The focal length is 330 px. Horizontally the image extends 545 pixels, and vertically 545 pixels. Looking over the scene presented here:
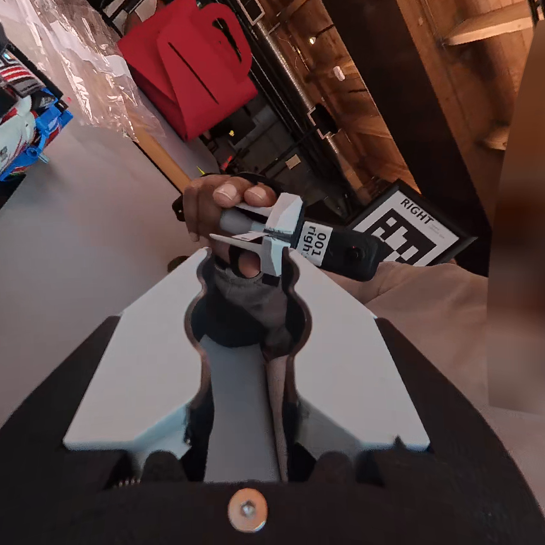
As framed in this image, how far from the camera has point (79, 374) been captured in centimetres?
7.3

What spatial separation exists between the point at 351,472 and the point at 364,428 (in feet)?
0.033

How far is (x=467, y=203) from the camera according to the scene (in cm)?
462.3

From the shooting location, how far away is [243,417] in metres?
0.303

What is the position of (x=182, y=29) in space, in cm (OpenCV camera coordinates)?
(-23.4, -61.5, 85.7)

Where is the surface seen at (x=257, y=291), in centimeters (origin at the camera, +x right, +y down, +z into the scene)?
(-2.1, 2.6, 42.8)

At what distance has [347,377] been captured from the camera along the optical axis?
7.7 centimetres

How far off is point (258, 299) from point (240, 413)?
168mm

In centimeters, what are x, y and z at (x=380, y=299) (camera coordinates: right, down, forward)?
(13.1, 3.5, 42.1)

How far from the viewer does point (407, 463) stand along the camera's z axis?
0.061 meters

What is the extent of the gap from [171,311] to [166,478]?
4.7cm

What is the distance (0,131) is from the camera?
0.575ft

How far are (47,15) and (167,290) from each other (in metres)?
0.558

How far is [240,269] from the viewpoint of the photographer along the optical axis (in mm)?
264

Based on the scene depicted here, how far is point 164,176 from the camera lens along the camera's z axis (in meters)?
0.645

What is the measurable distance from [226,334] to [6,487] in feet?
1.022

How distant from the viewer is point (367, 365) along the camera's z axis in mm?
81
